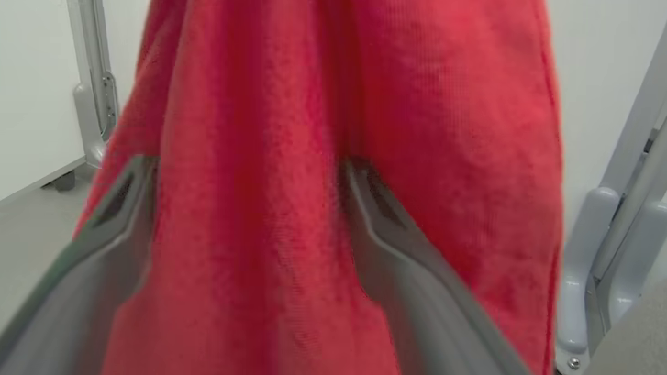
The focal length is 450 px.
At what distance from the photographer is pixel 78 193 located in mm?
943

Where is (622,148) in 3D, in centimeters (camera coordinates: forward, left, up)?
(70.6, -39.0, 5.7)

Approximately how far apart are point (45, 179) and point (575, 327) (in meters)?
0.944

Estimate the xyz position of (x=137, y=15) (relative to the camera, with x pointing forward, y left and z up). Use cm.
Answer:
(83.9, 40.0, 35.5)

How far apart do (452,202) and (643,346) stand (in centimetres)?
45.8

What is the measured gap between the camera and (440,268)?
0.088 m

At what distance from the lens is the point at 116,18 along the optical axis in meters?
0.860

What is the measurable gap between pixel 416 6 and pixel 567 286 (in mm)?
772

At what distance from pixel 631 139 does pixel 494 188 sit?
0.693 metres

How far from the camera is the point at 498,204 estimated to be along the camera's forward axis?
0.365ft

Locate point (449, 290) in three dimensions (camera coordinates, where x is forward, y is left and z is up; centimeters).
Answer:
(8.4, -1.9, -1.7)

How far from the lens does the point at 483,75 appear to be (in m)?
0.102

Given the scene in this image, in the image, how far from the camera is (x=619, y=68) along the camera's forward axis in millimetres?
657

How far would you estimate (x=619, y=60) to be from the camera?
0.651 m

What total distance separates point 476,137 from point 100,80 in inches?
40.11

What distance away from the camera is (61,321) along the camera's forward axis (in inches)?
2.48

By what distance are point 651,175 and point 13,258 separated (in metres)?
1.043

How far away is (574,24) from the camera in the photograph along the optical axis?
0.645 metres
